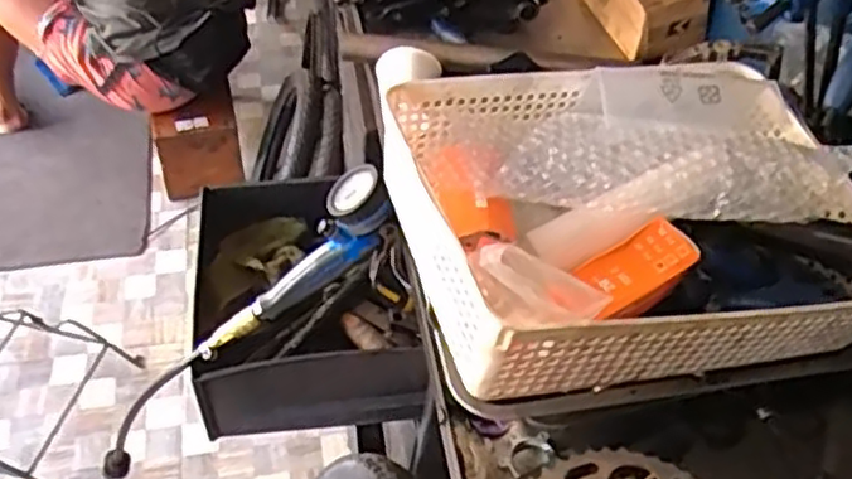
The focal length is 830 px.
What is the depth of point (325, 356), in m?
0.965
